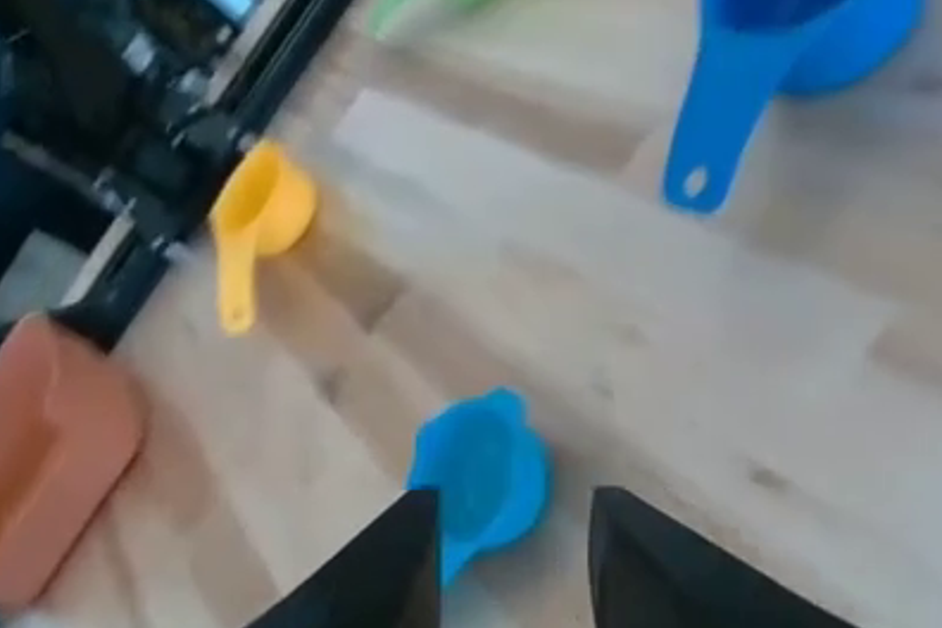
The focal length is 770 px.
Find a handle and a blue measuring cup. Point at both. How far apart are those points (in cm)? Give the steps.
Handle: at (745, 63), depth ≈ 28.5 cm
Blue measuring cup: at (807, 17), depth ≈ 28.7 cm
Offset across the image ≈ 3.0 cm
Depth offset = 28.7 - 28.5 = 0.2 cm
Distance = √(offset across the image² + depth offset²) = √(3.0² + 0.2²) = 3.0 cm
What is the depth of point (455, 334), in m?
0.40
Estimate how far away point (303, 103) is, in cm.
62.3
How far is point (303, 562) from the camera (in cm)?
40.2
